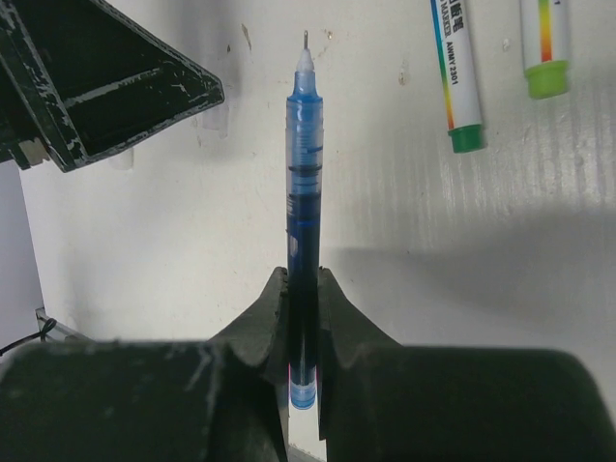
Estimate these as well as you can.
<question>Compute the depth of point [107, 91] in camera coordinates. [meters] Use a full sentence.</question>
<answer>Looking through the camera, point [107, 91] is about 0.152 m away.</answer>
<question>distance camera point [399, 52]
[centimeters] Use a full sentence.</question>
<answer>In this image, the depth of point [399, 52] is roughly 14.1 cm.</answer>
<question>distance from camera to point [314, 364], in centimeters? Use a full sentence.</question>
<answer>In this image, the depth of point [314, 364] is roughly 12.4 cm.</answer>
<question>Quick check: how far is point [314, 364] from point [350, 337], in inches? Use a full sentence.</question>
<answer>The distance separating point [314, 364] and point [350, 337] is roughly 1.9 in.</answer>
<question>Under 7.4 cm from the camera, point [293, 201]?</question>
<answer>No</answer>
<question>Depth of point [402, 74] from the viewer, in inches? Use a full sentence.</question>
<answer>The camera is separated from point [402, 74] by 5.6 in.</answer>
